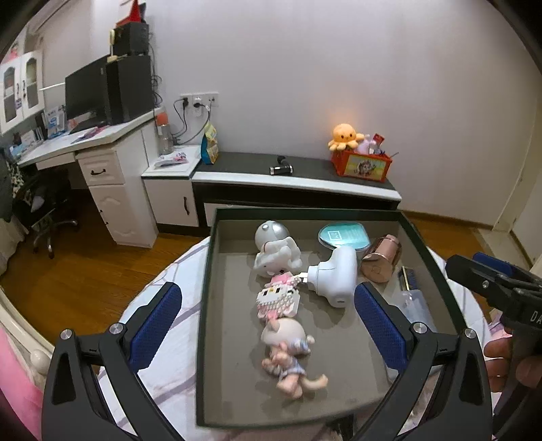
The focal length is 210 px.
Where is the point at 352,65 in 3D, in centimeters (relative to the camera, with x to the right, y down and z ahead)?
(50.0, -90.7, 87.0)

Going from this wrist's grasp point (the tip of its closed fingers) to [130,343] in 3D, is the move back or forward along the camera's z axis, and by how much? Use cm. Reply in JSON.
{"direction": "back", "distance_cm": 7.5}

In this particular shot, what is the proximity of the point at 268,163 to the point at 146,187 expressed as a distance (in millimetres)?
711

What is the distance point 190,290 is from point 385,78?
142.3cm

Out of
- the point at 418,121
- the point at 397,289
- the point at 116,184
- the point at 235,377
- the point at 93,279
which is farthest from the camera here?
the point at 418,121

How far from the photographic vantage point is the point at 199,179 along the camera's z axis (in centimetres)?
100.3

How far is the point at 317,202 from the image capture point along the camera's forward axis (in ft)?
3.50

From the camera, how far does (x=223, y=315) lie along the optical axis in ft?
0.67

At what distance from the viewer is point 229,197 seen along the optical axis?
107.8cm

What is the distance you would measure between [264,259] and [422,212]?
194.4 centimetres

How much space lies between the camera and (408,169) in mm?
1268

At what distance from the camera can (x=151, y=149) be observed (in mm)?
1031

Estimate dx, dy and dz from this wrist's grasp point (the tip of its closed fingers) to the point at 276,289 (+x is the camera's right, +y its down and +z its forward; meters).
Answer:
(0.011, 0.033, 0.074)

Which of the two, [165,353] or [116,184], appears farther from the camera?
[116,184]

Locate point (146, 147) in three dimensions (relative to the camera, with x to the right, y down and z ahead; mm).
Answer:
(-666, -421, 976)

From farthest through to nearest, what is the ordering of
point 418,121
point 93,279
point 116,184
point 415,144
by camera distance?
1. point 415,144
2. point 418,121
3. point 93,279
4. point 116,184

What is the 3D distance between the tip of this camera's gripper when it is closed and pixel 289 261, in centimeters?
9.9

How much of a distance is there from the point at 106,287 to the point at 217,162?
3.261 feet

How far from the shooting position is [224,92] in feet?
3.38

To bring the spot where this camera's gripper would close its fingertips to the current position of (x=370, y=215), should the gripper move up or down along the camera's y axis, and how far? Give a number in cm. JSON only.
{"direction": "up", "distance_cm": 4.6}

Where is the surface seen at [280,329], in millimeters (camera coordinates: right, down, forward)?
(13, 90, 160)

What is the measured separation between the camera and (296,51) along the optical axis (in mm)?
854

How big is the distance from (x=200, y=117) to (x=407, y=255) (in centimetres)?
125.6

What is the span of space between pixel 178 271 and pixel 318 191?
0.88 meters

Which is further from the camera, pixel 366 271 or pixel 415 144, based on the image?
pixel 415 144

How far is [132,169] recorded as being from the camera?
883 millimetres

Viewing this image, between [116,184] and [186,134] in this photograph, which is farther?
[186,134]
